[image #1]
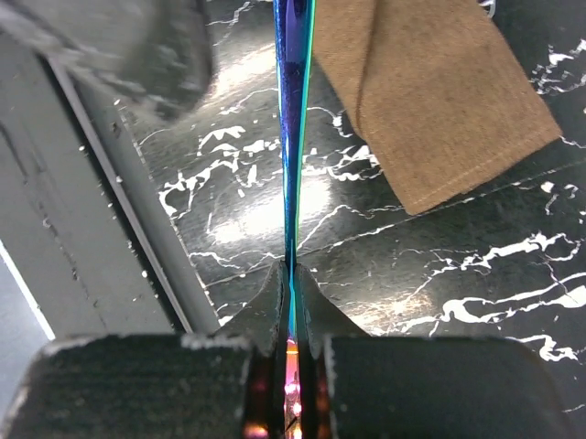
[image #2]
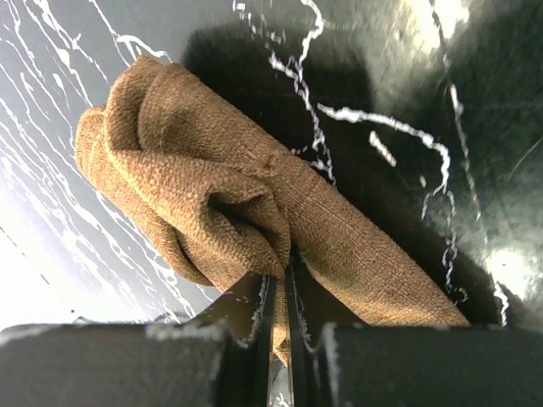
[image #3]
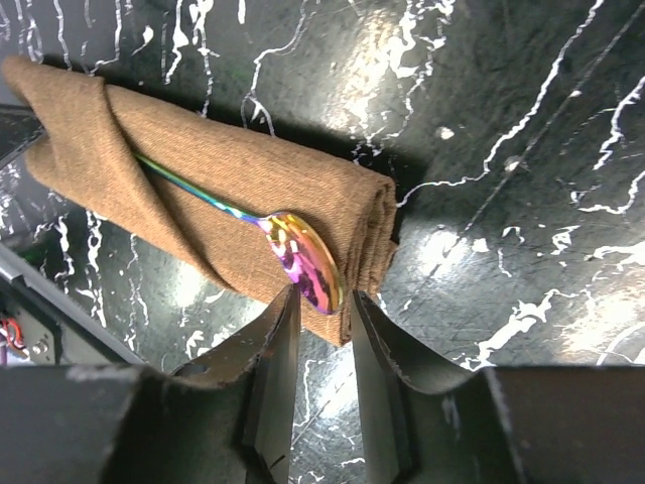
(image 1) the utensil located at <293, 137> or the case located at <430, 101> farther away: The case.
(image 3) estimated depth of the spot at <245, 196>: 18.0 cm.
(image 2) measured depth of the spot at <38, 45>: 19.0 cm.
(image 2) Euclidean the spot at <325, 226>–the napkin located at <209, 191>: 3.6 cm.
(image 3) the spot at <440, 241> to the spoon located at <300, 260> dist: 6.1 cm.
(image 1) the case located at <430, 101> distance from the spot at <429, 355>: 20.2 cm.
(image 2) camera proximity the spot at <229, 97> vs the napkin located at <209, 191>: The napkin located at <209, 191>.
